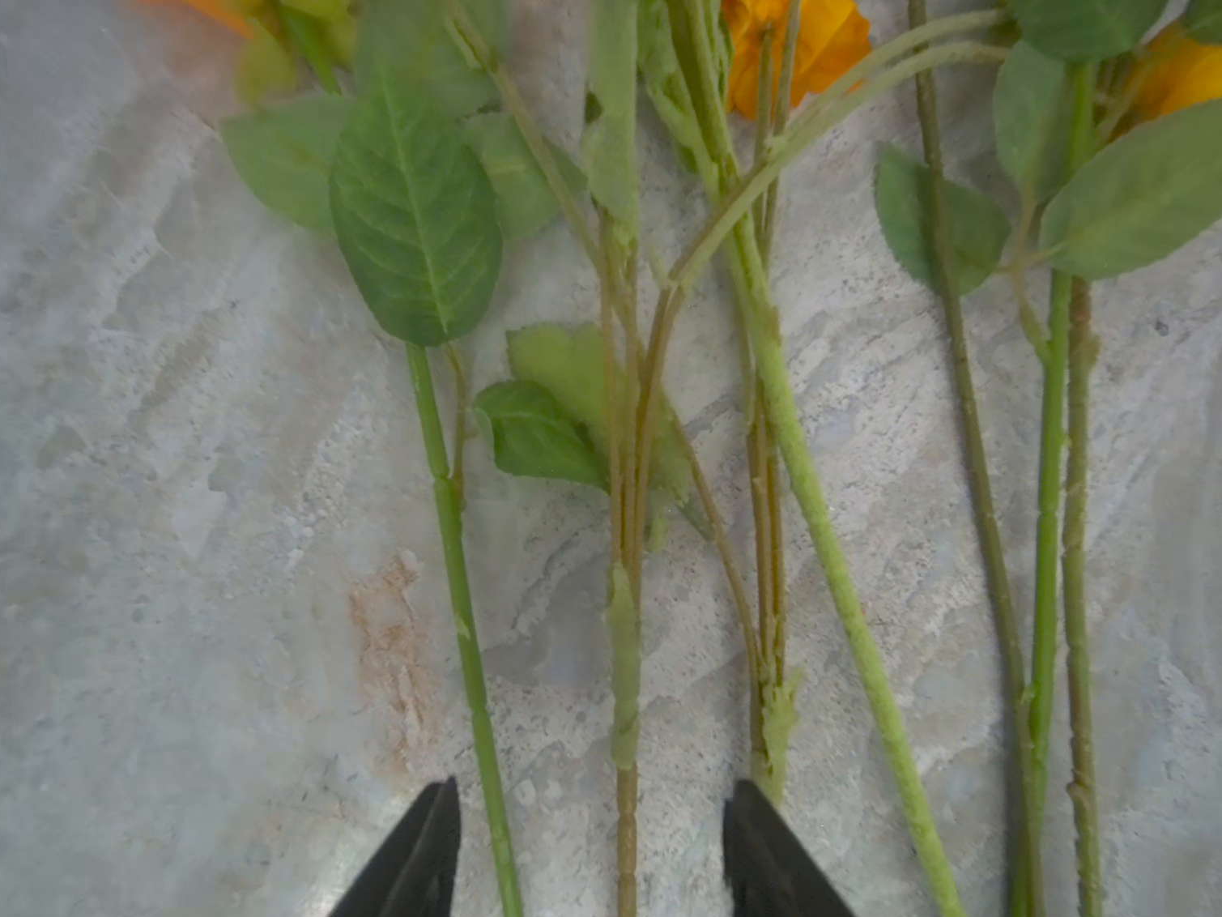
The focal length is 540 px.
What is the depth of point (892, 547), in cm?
16.7
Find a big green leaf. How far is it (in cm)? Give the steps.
Pixel: (1178, 170)
Opposite edges: (1150, 122), (1216, 221)
Size in the image = sqrt((1216 - 1150)**2 + (221 - 122)**2) = 119 px
Actual size ~ 3.1 cm
Depth = focal length * actual size / size in the image = 540 * 3.1 / 119 = 14.1 cm
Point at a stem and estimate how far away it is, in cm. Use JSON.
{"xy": [449, 514], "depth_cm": 14.1}
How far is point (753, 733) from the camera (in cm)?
14.5
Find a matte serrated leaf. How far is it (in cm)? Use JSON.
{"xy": [978, 224], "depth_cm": 17.7}
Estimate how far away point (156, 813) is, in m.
0.135
